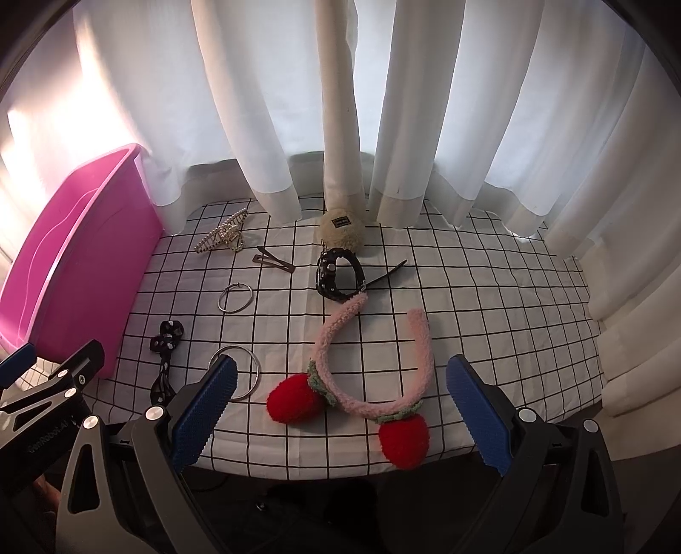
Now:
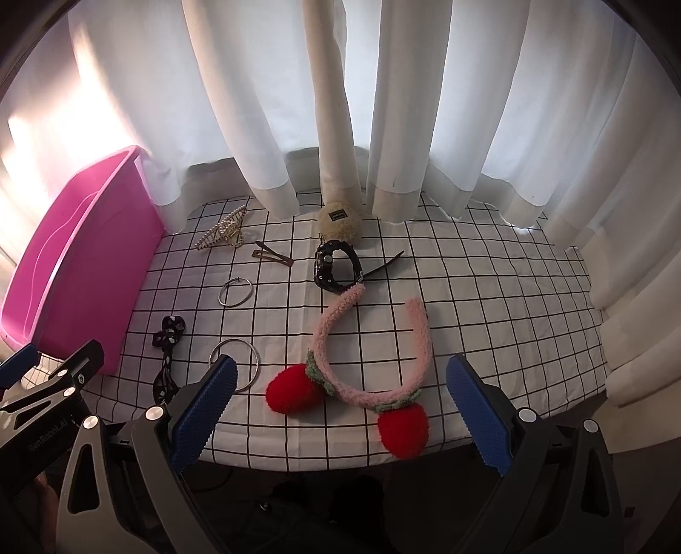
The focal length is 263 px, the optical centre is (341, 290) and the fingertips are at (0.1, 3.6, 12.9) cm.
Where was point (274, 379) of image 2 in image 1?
[275, 388]
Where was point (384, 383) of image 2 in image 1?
[385, 393]
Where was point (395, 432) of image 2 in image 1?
[395, 443]
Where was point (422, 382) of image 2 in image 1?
[424, 393]
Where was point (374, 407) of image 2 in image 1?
[376, 418]
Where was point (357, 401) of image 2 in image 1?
[359, 411]
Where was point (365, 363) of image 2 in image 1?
[366, 373]
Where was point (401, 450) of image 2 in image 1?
[401, 460]
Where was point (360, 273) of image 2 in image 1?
[363, 282]
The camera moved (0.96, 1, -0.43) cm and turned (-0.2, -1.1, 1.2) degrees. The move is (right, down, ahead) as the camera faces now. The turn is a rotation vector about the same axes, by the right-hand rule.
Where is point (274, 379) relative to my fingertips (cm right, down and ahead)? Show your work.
Same point in image 1: (275, 388)
Lens distortion: small
Corrected for the turn = (275, 388) rotated by (0.2, 1.1, -1.2) degrees = (282, 388)
Shift in y = 388 - 379 = 9 px, too small to triangulate
Depth ≈ 27.9 cm
Right of the camera ≈ -7.6 cm
Down from the camera ≈ 10.1 cm
Offset = (right, down, depth) - fingertips = (-7.6, 10.1, 27.9) - (0.1, 3.6, 12.9) = (-7.7, 6.5, 15.0) cm
Between the fingers? no
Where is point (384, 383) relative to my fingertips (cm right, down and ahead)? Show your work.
Same point in image 1: (385, 393)
Lens distortion: small
Corrected for the turn = (385, 393) rotated by (0.2, 1.1, -1.2) degrees = (392, 391)
Shift in x = 392 - 384 = 8 px, too small to triangulate
Depth ≈ 30.3 cm
Right of the camera ≈ 5.2 cm
Down from the camera ≈ 11.4 cm
Offset = (right, down, depth) - fingertips = (5.2, 11.4, 30.3) - (0.1, 3.6, 12.9) = (5.1, 7.8, 17.4) cm
Between the fingers? no
